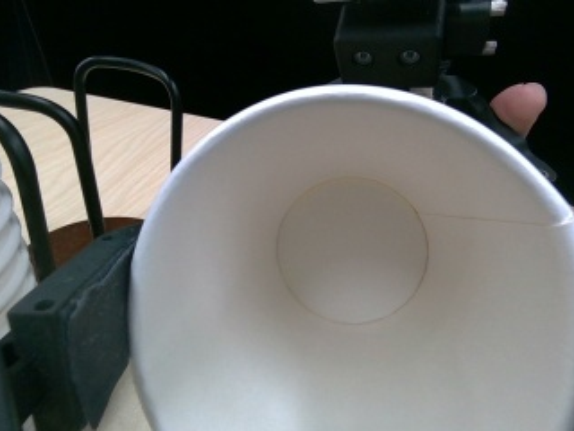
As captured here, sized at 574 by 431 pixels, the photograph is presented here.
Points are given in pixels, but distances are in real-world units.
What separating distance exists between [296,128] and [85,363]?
0.05m

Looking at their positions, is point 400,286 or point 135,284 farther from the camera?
point 400,286

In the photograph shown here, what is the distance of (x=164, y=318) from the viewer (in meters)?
0.08

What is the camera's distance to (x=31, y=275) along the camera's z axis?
151 mm

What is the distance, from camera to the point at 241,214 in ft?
0.28

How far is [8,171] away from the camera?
1.156 feet

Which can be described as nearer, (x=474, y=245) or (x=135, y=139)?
(x=474, y=245)

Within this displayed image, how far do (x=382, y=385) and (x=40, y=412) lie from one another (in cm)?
6.6

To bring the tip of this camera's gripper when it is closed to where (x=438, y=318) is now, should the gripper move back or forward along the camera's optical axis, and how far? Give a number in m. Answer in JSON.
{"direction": "back", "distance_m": 0.026}

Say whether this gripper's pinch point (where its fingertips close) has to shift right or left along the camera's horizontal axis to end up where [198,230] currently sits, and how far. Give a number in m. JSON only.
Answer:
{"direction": "left", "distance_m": 0.026}

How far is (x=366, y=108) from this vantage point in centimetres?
6.2

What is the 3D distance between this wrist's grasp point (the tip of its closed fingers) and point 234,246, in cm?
3.3

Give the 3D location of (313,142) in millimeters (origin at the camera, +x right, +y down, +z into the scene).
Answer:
(5, -14, 74)

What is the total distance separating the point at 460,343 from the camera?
8.1 centimetres

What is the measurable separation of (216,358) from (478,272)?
0.06 meters

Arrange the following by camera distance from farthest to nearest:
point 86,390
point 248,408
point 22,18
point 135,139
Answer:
1. point 22,18
2. point 135,139
3. point 248,408
4. point 86,390

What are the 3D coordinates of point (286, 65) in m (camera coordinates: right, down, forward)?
(-0.003, -0.409, 1.061)

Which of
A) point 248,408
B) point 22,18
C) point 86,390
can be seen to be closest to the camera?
point 86,390

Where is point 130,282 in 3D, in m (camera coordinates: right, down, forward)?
(-0.029, 0.013, 0.073)

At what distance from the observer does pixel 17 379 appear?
0.06m

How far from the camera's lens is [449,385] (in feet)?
0.25

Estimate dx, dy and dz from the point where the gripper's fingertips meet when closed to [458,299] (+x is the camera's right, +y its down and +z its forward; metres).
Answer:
(0.028, 0.010, -0.030)

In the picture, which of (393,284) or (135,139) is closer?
(393,284)

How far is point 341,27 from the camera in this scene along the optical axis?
15.6 centimetres

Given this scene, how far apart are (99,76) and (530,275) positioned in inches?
50.03
